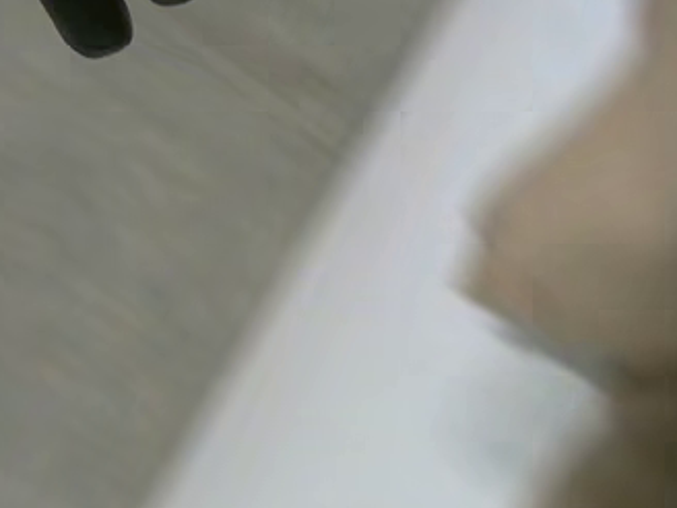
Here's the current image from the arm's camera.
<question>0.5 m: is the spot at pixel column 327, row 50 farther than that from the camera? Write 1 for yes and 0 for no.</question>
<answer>1</answer>
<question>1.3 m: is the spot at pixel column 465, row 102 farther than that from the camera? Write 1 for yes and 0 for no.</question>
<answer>0</answer>
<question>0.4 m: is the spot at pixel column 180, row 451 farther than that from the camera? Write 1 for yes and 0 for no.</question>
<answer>1</answer>
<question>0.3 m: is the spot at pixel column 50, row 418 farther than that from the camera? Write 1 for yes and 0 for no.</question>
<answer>1</answer>
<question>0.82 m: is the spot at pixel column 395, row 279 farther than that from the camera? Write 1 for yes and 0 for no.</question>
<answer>0</answer>
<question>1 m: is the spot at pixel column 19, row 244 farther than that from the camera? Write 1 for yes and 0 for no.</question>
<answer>0</answer>
